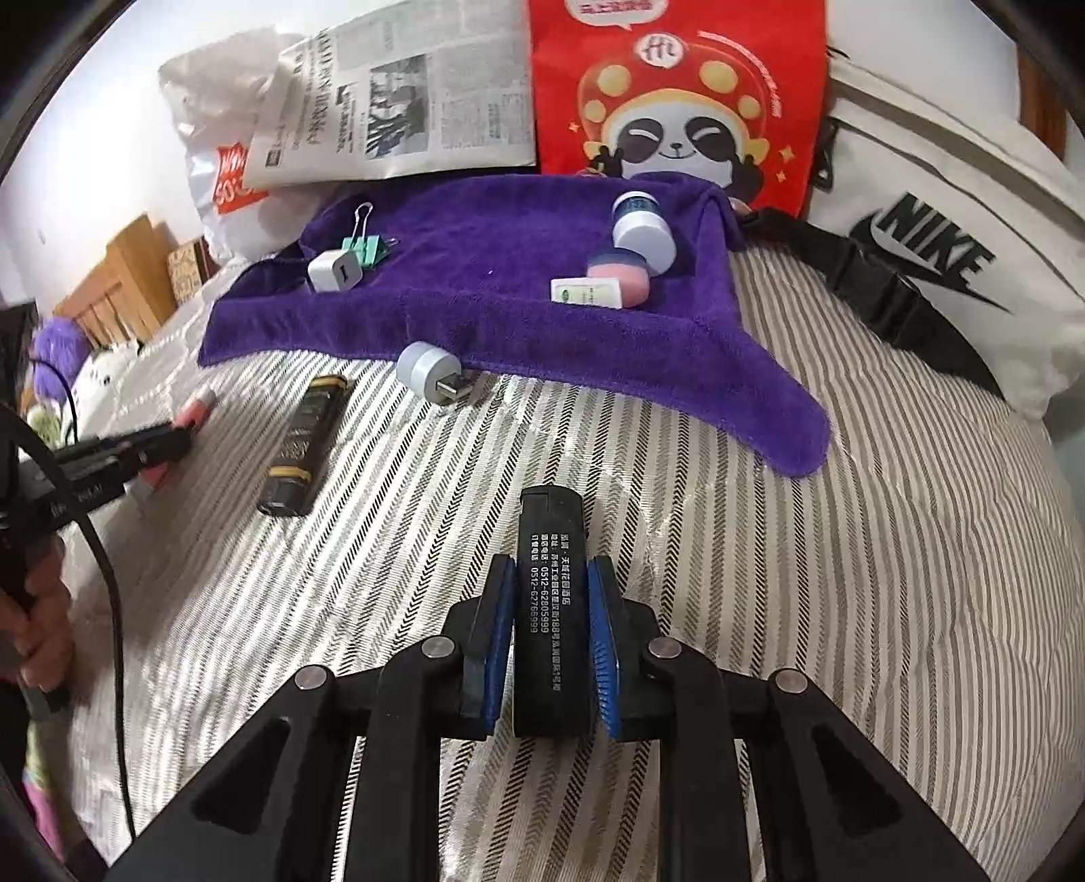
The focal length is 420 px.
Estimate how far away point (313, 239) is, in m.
0.28
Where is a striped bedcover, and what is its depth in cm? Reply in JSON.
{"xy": [848, 543], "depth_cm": 12.6}
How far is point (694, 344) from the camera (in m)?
0.15
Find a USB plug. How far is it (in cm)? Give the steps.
Position in the image: (429, 370)
Edge pixels: (422, 398), (447, 351)
Size in the image = √((447 - 422)² + (398 - 351)²) = 53 px
True size ≈ 2.2 cm
Distance from the camera = focal length · true size / size in the image = 420 · 2.2 / 53 = 17.4 cm
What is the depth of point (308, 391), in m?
0.18
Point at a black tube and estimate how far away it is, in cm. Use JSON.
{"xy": [302, 444], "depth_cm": 16.0}
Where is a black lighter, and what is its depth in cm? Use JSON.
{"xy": [551, 611], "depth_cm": 10.7}
